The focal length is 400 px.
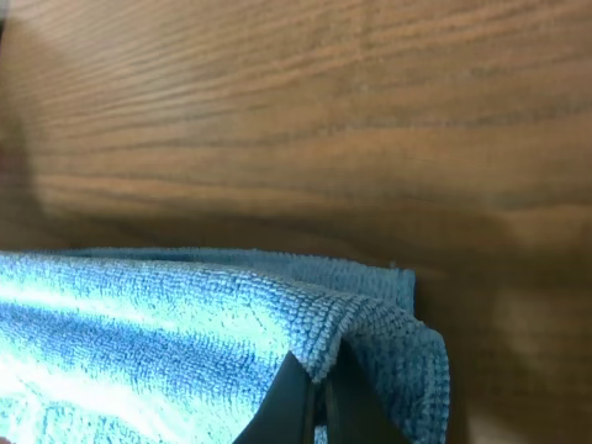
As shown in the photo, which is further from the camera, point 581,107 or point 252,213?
point 252,213

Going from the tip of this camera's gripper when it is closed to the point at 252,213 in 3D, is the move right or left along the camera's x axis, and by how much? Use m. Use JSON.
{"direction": "left", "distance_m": 0.021}

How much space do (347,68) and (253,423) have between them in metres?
0.128

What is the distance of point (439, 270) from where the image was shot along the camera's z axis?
117mm

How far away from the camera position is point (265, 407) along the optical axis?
6.6cm

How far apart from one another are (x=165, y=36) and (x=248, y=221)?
12.9 cm

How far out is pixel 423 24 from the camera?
5.36 inches

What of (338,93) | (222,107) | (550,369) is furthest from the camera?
(222,107)

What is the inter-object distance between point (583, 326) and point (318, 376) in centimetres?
7.0

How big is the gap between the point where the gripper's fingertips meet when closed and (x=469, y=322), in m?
0.048

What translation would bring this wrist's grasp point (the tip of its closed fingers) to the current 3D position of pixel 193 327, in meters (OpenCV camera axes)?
(-0.036, -0.001, 0.032)

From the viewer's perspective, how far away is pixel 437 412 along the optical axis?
0.100 metres

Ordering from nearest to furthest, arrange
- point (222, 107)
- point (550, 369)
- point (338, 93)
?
point (550, 369) < point (338, 93) < point (222, 107)

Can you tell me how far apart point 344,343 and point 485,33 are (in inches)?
4.19

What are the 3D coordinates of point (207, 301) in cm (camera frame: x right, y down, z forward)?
(-2.6, 2.3, 11.9)

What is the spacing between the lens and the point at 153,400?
0.438 feet

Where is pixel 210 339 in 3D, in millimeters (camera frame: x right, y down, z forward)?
(-26, 36, 123)

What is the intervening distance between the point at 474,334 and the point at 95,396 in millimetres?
139

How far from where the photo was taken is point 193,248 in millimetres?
176

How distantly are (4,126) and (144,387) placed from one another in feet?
0.944

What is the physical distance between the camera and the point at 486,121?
4.65 inches

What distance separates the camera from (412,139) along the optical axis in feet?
0.427

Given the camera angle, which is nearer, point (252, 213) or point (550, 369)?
point (550, 369)

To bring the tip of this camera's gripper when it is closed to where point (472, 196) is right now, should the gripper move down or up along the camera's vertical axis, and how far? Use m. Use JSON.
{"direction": "up", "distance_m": 0.042}

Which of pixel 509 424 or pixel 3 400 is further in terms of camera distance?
pixel 3 400

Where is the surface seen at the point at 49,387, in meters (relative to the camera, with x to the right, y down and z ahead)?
(-0.105, 0.071, 0.174)

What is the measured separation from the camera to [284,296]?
3.73 inches
